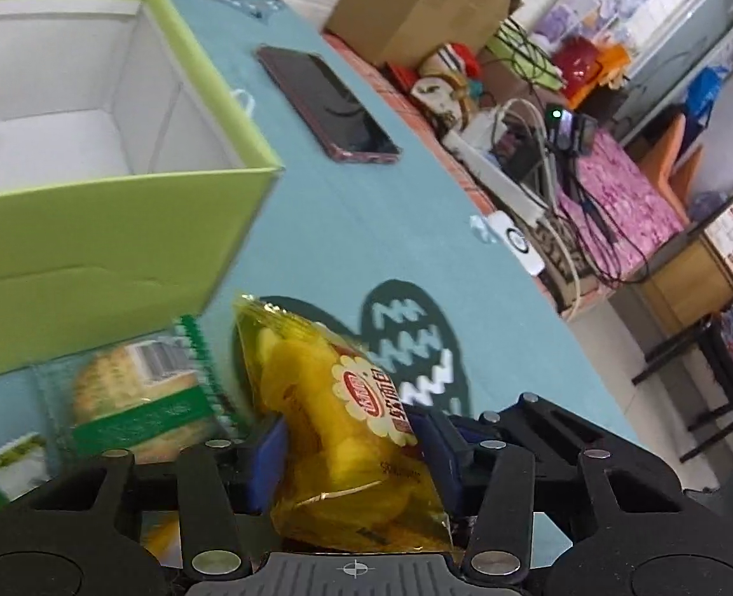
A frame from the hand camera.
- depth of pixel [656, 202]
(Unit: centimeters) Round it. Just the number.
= 163
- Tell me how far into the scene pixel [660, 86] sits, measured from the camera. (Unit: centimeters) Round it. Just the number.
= 212
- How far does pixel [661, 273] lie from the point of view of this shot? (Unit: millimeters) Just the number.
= 2288
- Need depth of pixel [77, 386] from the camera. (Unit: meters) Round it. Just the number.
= 0.14
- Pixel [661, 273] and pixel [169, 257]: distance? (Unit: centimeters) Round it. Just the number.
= 274
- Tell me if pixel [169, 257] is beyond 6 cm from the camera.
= Yes.
